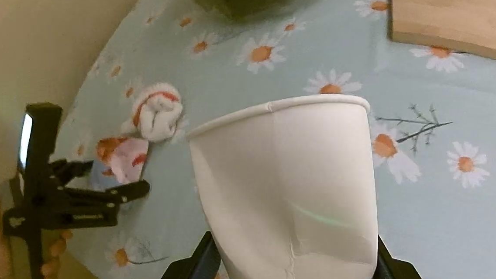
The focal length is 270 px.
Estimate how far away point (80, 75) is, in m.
0.445
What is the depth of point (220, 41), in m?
0.325
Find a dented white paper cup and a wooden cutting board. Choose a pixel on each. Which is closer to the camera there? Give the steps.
Dented white paper cup: at (288, 210), depth ≈ 8.4 cm
Wooden cutting board: at (472, 5), depth ≈ 22.1 cm
Depths: 8.4 < 22.1
Answer: dented white paper cup
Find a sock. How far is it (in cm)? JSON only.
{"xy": [158, 111], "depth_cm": 26.3}
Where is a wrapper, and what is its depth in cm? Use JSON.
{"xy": [125, 155], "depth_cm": 27.0}
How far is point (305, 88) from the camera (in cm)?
25.8
